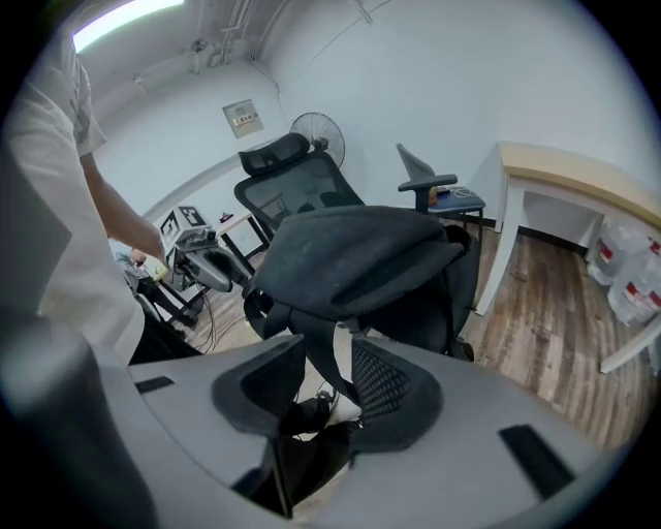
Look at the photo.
(1) If you measured straight from pixel 419,130 to the fan at 315,135 with a ruler, what would you get?
A) 112.7 cm
B) 60.8 cm
Solution: A
(2) Q: distance between pixel 360,213 and pixel 189,227?
A) 27.9 cm
B) 13.2 cm
Solution: A
(3) the fan at 315,135 further than 310 cm from cam
A) Yes
B) No
Solution: B
(4) How much distance separates the camera from pixel 206,348?
A) 113.4 cm
B) 528.2 cm
C) 244.8 cm
Solution: A
(5) Measure the straight-line distance from pixel 460,176 to pixel 260,232.
A) 144.2 cm
B) 211.9 cm
Solution: B
